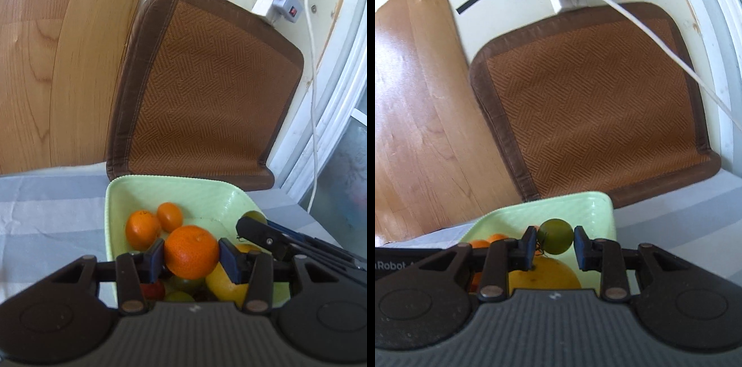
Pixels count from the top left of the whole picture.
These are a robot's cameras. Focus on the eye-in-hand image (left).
At what distance from the camera does the striped blue-grey cloth seen at (34,214) appear? Measure in m.
Answer:
0.203 meters
Judging from the image, how far is the large orange mandarin seen at (191,251) from the brown woven mat seen at (203,96)? Measure in m.
Answer:
0.257 meters
So is the large orange mandarin seen at (191,251) further from the camera than 0.3 meters, would you say? Answer yes or no.
Answer:
No
Next, the distance between point (196,54) and the striped blue-grey cloth seen at (34,214). Measure in m.
Answer:
0.293 meters
